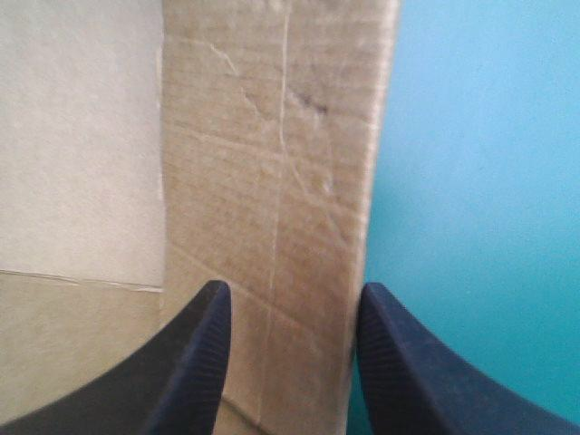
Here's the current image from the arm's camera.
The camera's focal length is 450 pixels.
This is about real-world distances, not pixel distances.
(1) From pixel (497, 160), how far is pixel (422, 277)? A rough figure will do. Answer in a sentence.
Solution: The estimated distance from pixel (422, 277) to pixel (497, 160) is 66 millimeters.
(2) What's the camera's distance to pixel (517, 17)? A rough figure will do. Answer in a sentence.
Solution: From the lens, pixel (517, 17) is about 201 millimeters away.
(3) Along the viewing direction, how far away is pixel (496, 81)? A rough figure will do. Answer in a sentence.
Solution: Pixel (496, 81) has a depth from the camera of 206 millimeters.
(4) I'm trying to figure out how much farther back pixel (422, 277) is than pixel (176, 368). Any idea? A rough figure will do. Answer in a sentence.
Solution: In this image, pixel (422, 277) is behind pixel (176, 368) by roughly 144 millimeters.
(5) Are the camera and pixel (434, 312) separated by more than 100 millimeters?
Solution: Yes.
